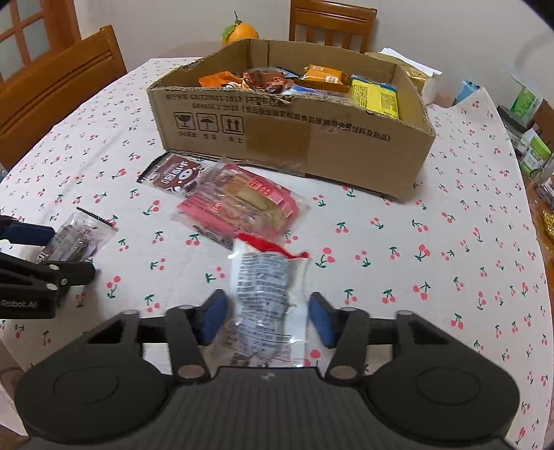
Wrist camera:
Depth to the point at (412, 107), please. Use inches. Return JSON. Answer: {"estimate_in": 8.5}
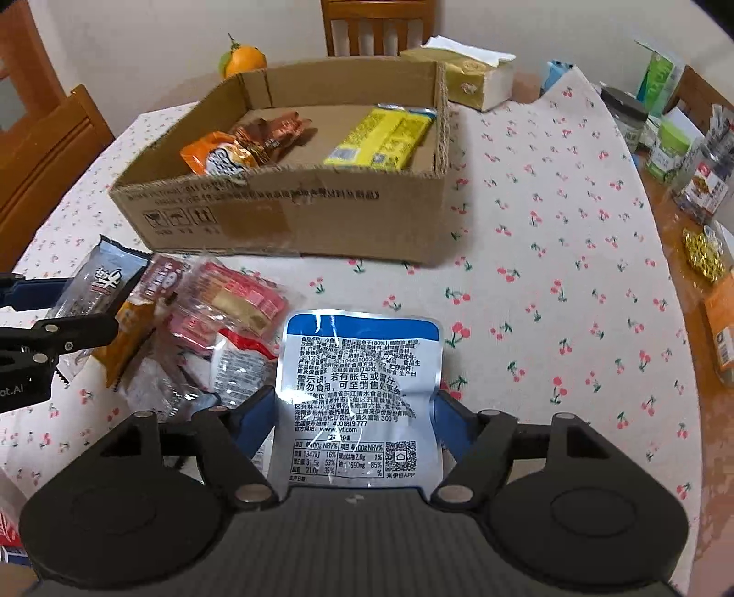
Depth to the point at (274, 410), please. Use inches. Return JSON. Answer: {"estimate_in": 5.1}
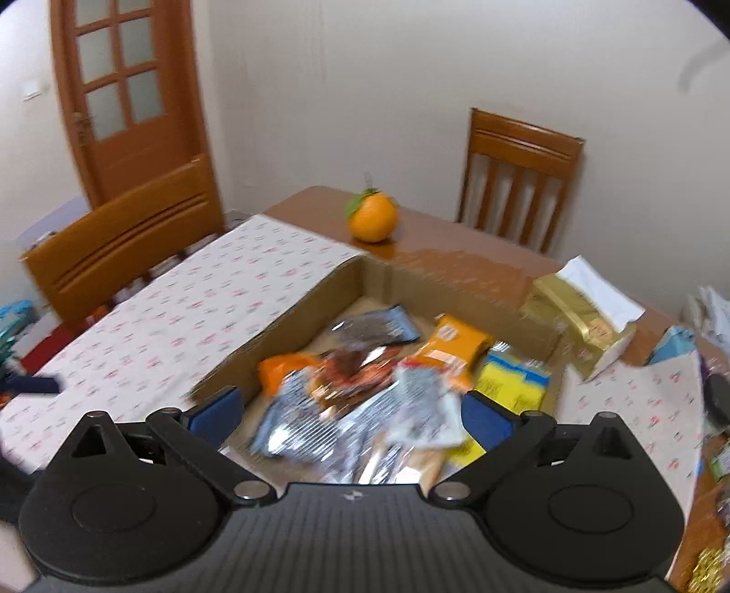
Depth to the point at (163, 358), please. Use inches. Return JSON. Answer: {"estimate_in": 14.3}
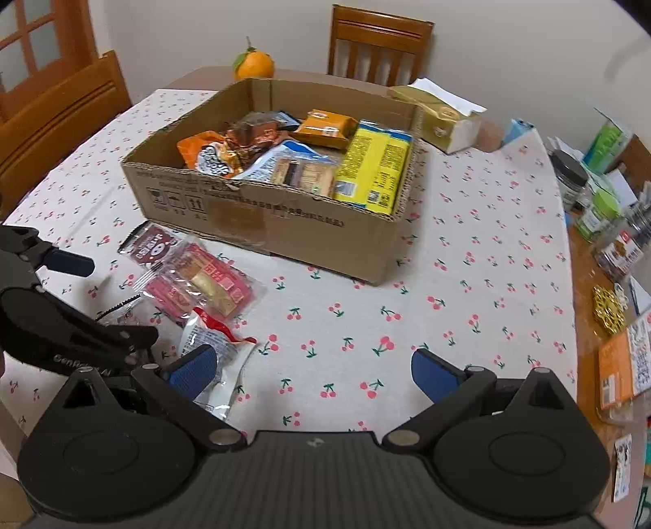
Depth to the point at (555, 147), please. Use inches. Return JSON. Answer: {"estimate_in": 31.2}
